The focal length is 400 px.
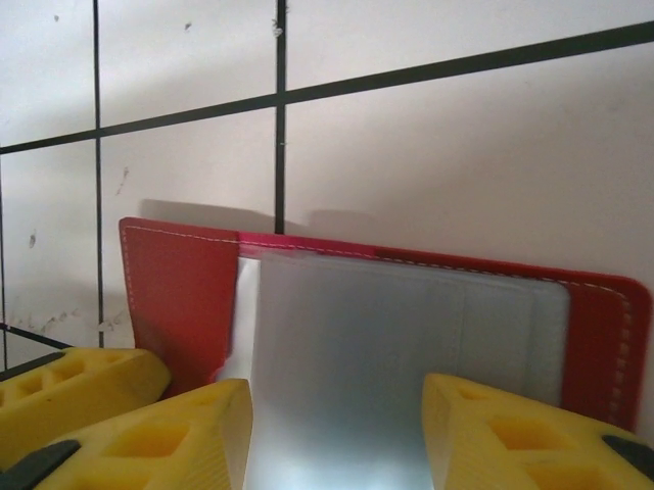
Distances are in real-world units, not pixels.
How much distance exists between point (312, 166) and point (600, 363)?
0.276ft

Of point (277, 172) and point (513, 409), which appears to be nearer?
point (513, 409)

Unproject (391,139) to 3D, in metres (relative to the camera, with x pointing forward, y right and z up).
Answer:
(0.104, 0.017, 0.028)

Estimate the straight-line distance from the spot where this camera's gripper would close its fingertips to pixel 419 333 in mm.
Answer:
25

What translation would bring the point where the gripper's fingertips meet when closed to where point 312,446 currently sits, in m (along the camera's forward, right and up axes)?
(0.016, -0.006, -0.019)

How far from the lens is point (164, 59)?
0.489 ft

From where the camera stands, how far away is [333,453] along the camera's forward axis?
0.11m

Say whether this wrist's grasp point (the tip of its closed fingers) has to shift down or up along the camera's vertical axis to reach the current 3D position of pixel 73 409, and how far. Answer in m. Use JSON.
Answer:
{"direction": "down", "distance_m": 0.018}

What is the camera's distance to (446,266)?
0.10 metres

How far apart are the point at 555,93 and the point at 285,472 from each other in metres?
0.12

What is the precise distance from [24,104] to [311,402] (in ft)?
0.71

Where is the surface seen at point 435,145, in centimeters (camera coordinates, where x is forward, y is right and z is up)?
(9.8, 2.7, 2.5)

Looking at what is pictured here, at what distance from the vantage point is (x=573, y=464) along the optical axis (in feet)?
0.19

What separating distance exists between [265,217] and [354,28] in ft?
0.20

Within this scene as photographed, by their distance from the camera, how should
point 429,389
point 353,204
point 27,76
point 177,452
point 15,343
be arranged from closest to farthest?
point 177,452 → point 429,389 → point 353,204 → point 27,76 → point 15,343

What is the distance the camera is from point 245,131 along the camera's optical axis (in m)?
0.13

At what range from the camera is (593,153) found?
0.268 ft

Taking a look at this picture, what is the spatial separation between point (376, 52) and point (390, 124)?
20 millimetres

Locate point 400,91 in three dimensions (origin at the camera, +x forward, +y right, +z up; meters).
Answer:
(0.103, 0.019, 0.040)

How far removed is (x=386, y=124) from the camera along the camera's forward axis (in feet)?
0.34

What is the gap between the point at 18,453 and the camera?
0.404 ft

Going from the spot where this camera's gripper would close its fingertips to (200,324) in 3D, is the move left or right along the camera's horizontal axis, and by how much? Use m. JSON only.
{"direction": "left", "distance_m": 0.044}

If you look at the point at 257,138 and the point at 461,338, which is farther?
the point at 257,138

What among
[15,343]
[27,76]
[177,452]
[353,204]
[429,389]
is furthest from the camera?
[15,343]

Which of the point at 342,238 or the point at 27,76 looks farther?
the point at 27,76

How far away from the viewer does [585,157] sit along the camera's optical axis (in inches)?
3.25

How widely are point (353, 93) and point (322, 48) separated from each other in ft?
0.06
